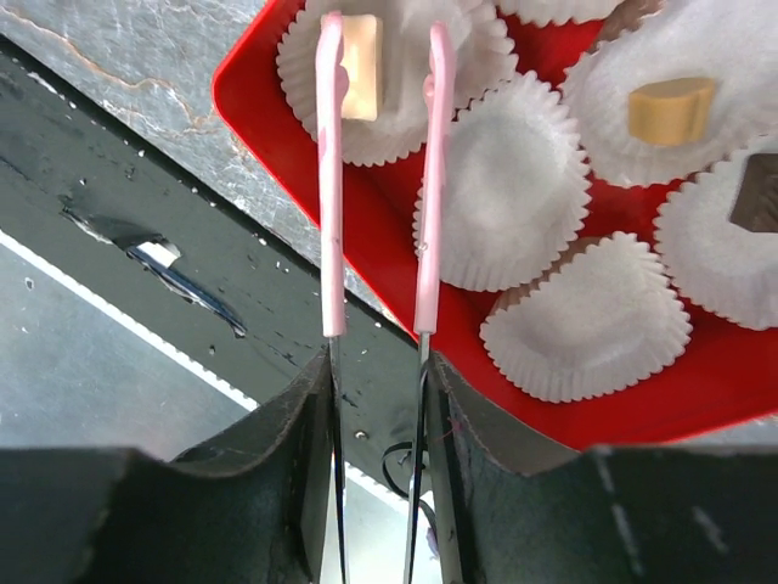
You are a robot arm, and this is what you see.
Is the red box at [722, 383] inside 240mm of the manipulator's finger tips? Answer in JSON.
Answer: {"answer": true}
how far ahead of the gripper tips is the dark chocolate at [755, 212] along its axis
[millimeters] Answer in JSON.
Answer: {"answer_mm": 50}
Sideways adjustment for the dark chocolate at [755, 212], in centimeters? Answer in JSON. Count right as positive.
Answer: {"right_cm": 13.5}
